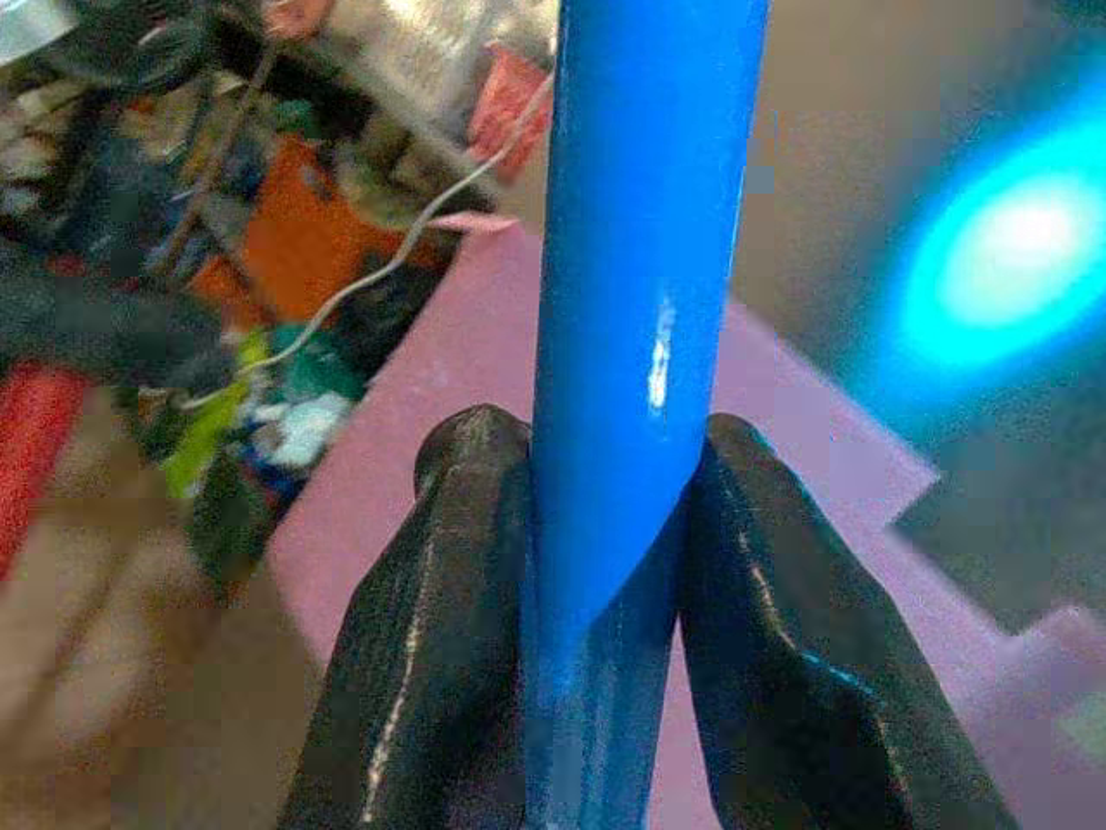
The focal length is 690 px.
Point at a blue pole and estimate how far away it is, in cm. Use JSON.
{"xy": [654, 76], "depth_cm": 6.5}
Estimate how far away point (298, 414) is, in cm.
83.8
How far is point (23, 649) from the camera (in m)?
0.87
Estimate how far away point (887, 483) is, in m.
0.35
